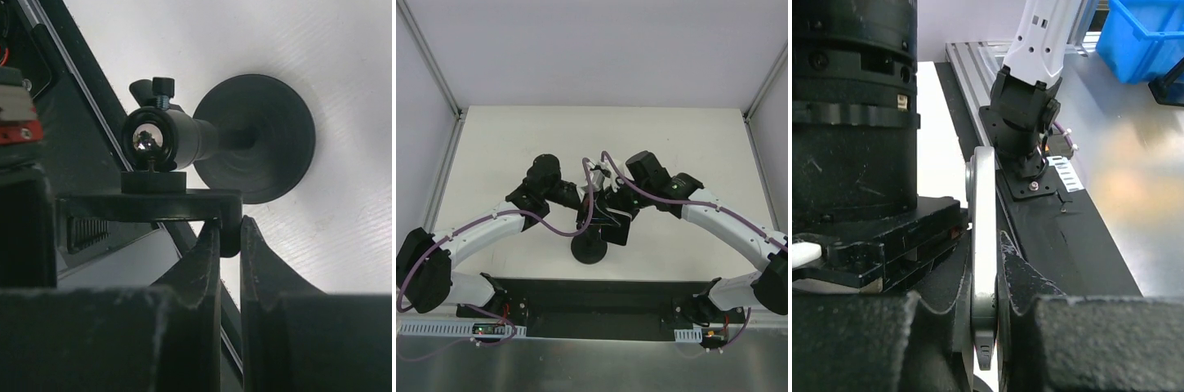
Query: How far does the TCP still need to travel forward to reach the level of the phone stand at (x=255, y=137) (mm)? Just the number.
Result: 140
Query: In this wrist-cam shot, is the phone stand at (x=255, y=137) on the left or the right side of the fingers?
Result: right
